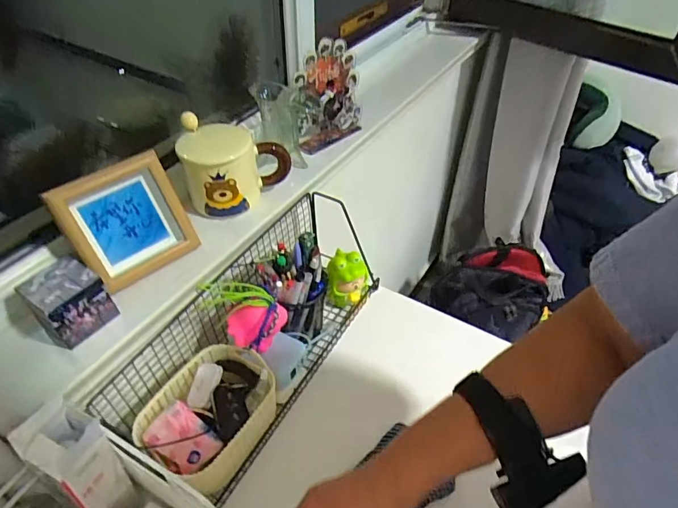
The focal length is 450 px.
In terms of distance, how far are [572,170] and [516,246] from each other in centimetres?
37.9

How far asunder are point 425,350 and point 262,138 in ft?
1.313

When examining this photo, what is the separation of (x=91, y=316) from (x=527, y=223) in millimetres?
1175

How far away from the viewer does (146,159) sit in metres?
0.488

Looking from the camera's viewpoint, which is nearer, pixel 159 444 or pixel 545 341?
pixel 545 341

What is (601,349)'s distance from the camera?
1.124 ft

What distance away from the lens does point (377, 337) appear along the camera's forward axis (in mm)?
682

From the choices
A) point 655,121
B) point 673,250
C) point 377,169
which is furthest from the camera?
point 655,121

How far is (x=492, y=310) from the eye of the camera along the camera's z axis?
3.975 ft

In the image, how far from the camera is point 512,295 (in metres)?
1.210

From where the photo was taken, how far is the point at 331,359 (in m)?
0.654

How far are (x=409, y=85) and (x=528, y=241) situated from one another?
603 millimetres

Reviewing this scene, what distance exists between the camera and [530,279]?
1224mm

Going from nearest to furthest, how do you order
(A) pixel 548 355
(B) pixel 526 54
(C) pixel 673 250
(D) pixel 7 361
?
1. (C) pixel 673 250
2. (A) pixel 548 355
3. (D) pixel 7 361
4. (B) pixel 526 54

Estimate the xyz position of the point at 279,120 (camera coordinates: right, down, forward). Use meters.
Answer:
(-0.082, -0.184, 0.627)

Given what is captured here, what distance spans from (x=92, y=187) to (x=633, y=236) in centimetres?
47.8

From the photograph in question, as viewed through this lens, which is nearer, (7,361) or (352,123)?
(7,361)

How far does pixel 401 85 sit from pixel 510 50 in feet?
0.825

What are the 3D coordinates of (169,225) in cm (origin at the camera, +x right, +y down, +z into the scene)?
(-19.5, -3.2, 52.4)

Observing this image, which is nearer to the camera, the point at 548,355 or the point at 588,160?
the point at 548,355

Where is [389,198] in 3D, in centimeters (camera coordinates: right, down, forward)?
(16.1, -17.9, 145.8)

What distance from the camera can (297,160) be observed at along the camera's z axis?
0.680 metres

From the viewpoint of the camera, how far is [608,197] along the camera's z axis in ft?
4.646
